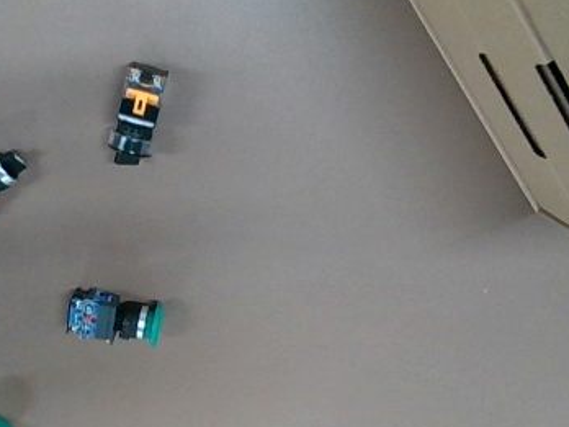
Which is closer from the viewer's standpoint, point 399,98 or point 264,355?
point 399,98

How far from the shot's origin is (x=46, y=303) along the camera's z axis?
53.3 centimetres

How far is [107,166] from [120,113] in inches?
2.33

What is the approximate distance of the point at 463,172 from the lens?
547 millimetres

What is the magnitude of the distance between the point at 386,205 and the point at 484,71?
13.8 cm

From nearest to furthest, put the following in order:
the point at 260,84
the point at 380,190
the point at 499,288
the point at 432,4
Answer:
the point at 432,4
the point at 260,84
the point at 380,190
the point at 499,288

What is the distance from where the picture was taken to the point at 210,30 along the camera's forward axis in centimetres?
48.8

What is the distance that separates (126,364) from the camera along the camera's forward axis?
56.0cm

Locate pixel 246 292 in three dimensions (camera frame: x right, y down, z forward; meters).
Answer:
(-0.035, 0.069, 0.554)

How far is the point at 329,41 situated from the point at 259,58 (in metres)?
0.055

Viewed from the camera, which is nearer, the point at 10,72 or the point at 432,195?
the point at 10,72

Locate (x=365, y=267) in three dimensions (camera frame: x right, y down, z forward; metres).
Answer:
(0.069, 0.048, 0.561)

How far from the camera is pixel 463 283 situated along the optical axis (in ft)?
1.897

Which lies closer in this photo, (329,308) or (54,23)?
(54,23)

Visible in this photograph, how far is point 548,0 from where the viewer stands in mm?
315

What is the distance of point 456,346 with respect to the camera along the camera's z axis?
597 mm

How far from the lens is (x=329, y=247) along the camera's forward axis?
0.552 m

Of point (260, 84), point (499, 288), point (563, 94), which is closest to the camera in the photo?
point (563, 94)

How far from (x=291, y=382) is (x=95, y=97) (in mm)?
308

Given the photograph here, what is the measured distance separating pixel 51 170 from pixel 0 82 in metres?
0.077

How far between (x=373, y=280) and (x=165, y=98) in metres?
0.237

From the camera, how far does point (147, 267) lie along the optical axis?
536 millimetres

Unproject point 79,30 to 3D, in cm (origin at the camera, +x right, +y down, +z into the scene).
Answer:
(-15.6, -13.9, 47.5)
